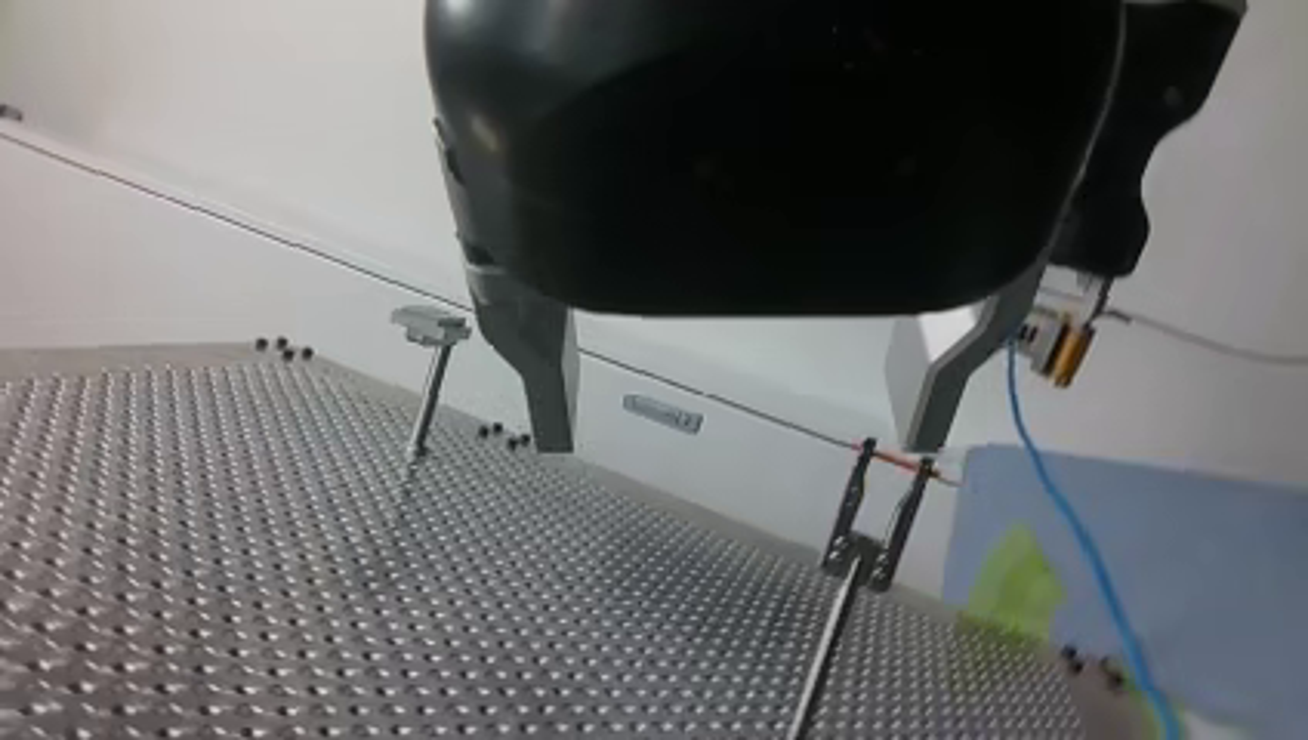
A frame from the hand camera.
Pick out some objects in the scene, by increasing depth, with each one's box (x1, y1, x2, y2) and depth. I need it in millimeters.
metal post: [870, 459, 935, 592]; 414 mm
metal clamp stand: [787, 438, 935, 740]; 414 mm
metal post: [787, 552, 867, 740]; 423 mm
metal clamp stand: [392, 305, 472, 459]; 673 mm
metal post: [410, 345, 453, 459]; 732 mm
blue panel: [944, 447, 1308, 737]; 1017 mm

